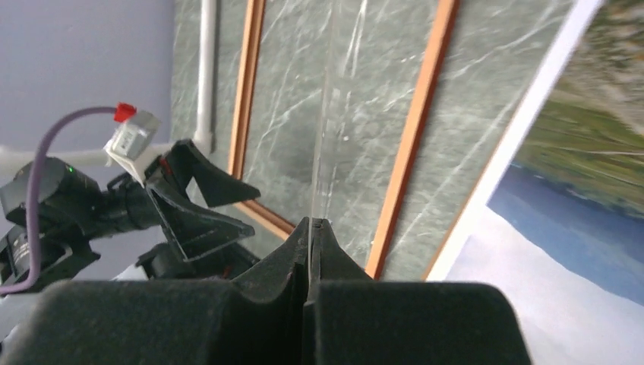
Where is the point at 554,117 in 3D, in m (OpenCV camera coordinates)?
(0.200, -0.056, 0.289)

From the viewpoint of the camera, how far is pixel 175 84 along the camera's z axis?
737 mm

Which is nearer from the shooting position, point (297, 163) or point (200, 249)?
point (200, 249)

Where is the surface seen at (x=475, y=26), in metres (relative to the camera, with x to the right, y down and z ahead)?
(0.146, -0.153, 0.324)

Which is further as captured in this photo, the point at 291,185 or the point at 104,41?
the point at 104,41

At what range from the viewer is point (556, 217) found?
0.972 ft

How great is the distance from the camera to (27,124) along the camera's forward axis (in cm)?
61.0

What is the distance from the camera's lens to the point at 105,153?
519 millimetres

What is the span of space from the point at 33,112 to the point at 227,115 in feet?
1.195

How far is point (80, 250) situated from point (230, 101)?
0.341 m

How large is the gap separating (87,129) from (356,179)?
0.597 metres

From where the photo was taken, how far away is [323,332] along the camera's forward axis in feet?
0.100

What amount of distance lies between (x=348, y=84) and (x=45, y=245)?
39.0cm

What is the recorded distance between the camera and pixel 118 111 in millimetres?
330

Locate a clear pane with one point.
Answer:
(319, 168)

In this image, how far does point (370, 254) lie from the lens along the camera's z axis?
439mm

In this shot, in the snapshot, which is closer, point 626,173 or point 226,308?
point 226,308

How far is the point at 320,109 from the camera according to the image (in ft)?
1.534
